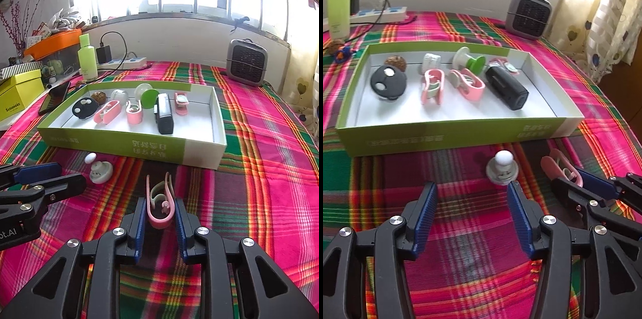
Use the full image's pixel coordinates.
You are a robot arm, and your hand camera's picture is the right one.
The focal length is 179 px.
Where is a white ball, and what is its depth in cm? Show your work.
Pixel: (502, 170)
Edges: (487, 177), (515, 160)
Apparent size = sqrt((515 - 487)^2 + (177 - 160)^2) = 33 px
Physical size: about 2.7 cm
Distance = focal length * physical size / apparent size = 179 * 2.7 / 33 = 14.6 cm
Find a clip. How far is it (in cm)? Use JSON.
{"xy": [552, 165], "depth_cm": 15.3}
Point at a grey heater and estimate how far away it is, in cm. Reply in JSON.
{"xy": [528, 16], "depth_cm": 37.1}
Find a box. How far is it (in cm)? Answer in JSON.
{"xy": [443, 138], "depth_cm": 13.9}
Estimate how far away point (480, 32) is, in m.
0.367
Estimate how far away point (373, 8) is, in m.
0.404
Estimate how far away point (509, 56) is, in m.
0.253
